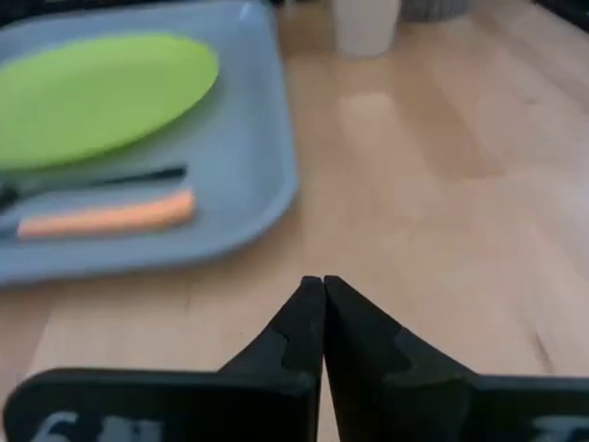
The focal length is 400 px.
Determine whether point (x=108, y=305) is located at a distance greater than 9 cm from the camera. Format: JSON
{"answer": true}

Which is closest to the camera between the spoon located at (x=26, y=190) and point (x=4, y=81)? Format: JSON
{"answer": "spoon located at (x=26, y=190)"}

Note to self: check how much farther point (x=117, y=157) is from the camera than point (x=425, y=265). In centimeters, please. Roughly is fine. Format: JSON
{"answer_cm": 8}

Work out which of the plate located at (x=79, y=95) and point (x=188, y=31) is closer to the camera. Format: JSON
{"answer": "plate located at (x=79, y=95)"}

Report the depth value at point (x=404, y=37). In centimeters, please. Roughly is fine. Format: JSON
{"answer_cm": 47}

Give me the depth of point (x=12, y=387). In centimeters, please. Roughly is fine. Format: JSON
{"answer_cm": 19}

